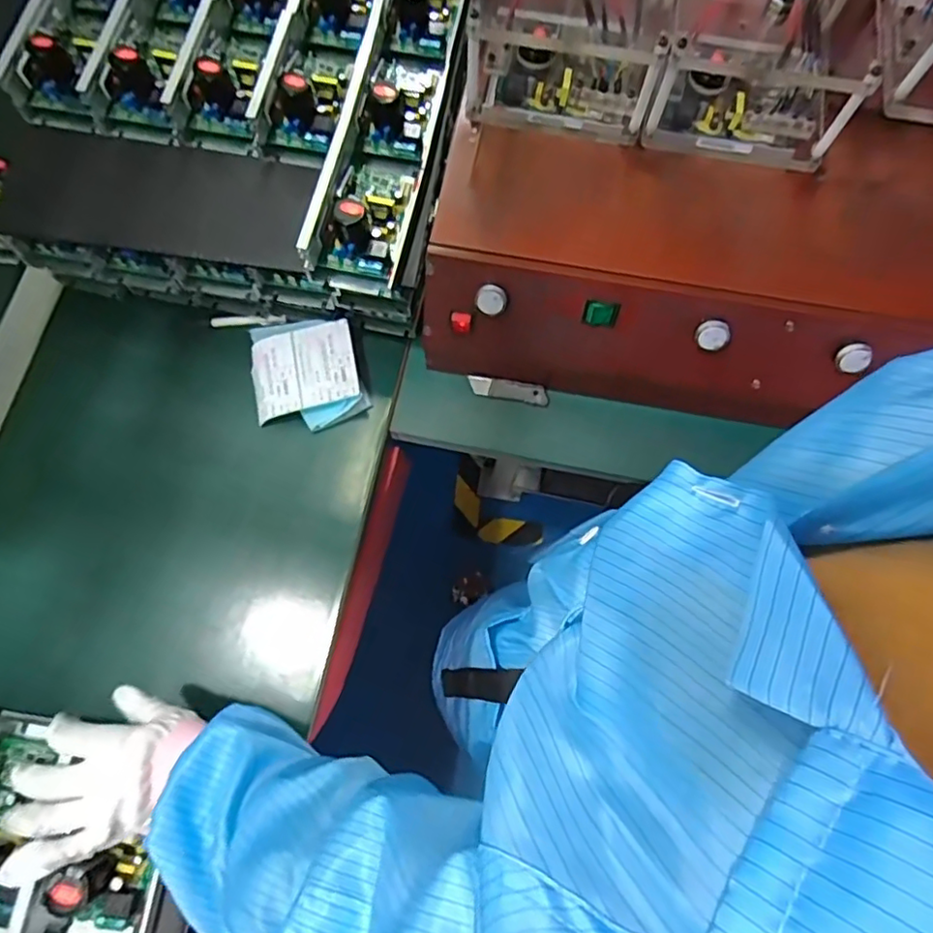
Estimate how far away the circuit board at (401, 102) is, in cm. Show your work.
Opposite edges: (409, 60), (386, 156)
Real span ~ 9.4 cm
Apparent span = sqrt((409 - 386)**2 + (156 - 60)**2) = 99 px
Focal length ~ 610 px
Distance = focal length * real span / apparent span = 610 * 9.4 / 99 = 57.9 cm
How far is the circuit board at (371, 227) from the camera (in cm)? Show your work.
Opposite edges: (384, 160), (355, 273)
Real span ~ 10.1 cm
Apparent span = sqrt((384 - 355)**2 + (273 - 160)**2) = 117 px
Distance = focal length * real span / apparent span = 610 * 10.1 / 117 = 52.7 cm
